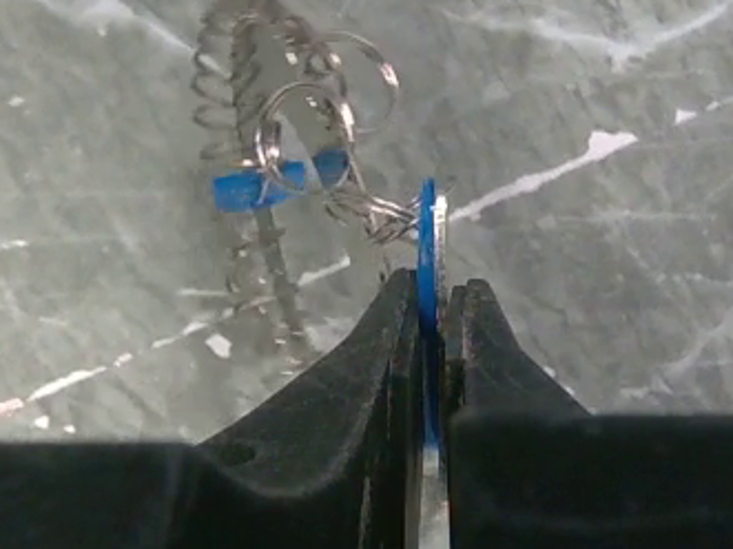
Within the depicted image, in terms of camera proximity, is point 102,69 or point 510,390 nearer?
point 510,390

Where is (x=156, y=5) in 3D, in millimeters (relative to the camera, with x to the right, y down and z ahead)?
(-73, -94, 306)

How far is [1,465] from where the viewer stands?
36 millimetres

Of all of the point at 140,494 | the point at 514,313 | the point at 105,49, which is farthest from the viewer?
the point at 514,313

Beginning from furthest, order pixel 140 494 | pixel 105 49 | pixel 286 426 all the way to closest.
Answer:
1. pixel 105 49
2. pixel 286 426
3. pixel 140 494

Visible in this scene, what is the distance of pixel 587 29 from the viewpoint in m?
0.331

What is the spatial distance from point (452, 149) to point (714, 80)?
0.117 m

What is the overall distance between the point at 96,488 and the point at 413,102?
296 millimetres

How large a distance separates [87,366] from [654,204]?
0.216 metres

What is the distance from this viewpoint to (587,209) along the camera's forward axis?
33.3 cm

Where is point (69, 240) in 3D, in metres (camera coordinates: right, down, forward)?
(-0.098, -0.012, 0.304)

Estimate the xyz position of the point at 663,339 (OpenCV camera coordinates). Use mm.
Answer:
(118, 26, 339)

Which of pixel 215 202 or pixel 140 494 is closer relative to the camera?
pixel 140 494

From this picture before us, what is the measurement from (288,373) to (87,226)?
8.4 centimetres

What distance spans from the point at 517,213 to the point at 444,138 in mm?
40

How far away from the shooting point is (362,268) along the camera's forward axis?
1.049 feet

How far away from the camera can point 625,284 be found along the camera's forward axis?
336 mm

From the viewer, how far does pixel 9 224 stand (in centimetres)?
30.2

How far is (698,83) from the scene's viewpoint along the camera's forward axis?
339 mm

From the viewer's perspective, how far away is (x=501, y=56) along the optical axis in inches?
12.82

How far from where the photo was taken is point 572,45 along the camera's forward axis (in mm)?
330

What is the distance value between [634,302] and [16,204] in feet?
0.740
